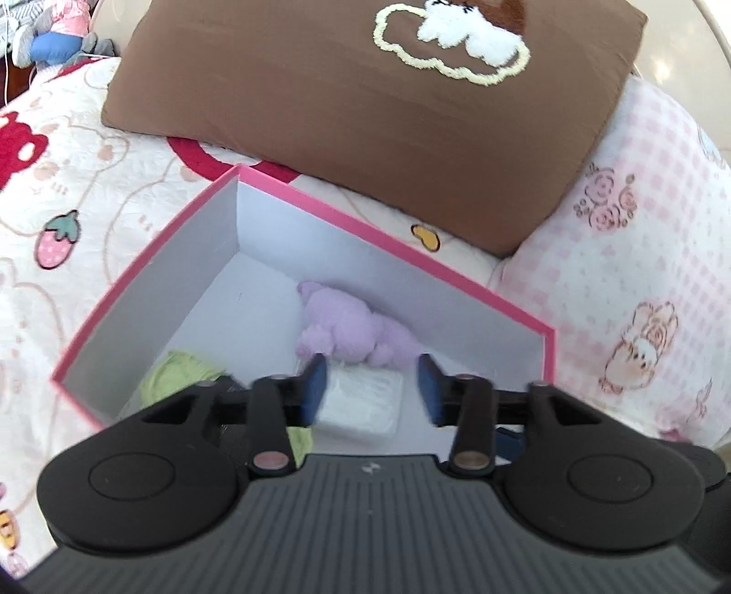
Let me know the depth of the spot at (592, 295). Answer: Approx. 31.0 cm.
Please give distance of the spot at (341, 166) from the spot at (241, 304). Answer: Approx. 18.9 cm.
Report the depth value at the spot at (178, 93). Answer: Approx. 32.5 cm.
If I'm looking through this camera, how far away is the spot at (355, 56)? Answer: Approx. 28.9 cm.
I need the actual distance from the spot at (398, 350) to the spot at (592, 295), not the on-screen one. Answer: Approx. 22.4 cm.
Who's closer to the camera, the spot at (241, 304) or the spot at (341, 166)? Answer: The spot at (241, 304).
